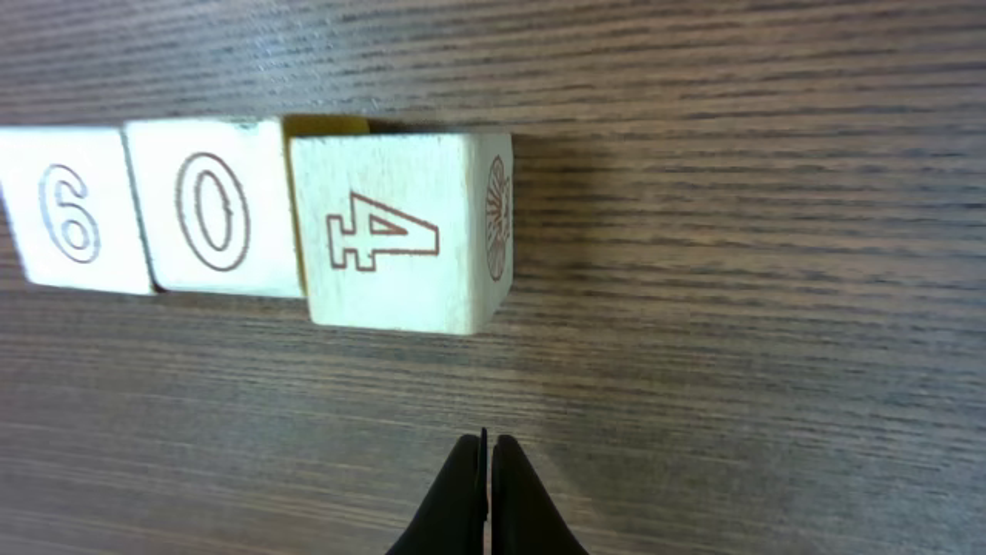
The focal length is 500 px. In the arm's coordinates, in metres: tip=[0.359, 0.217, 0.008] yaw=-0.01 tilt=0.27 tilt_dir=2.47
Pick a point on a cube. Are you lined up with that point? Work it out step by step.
Cube: pixel (402, 195)
Where the gripper would land: (506, 406)
Gap right in the picture ≈ -0.011 m
Gap up in the picture ≈ 0.051 m
Picture right, in the arm's axes = (cos(yaw), sin(yaw)) = (cos(-0.01), sin(-0.01)) = (1.000, -0.010)
Picture up, in the arm's axes = (-sin(yaw), cos(yaw)) = (0.010, 1.000)
Move = gap right * picture right + gap up * picture up = -0.011 * (1.000, -0.010) + 0.051 * (0.010, 1.000) = (-0.010, 0.051) m
Goal = tip + move = (0.359, 0.217) + (-0.010, 0.051) = (0.349, 0.268) m
Distance to move = sqrt((-0.010)^2 + 0.051^2) = 0.052 m
Lined up (within 0.02 m)? 0.052 >= 0.02, so no
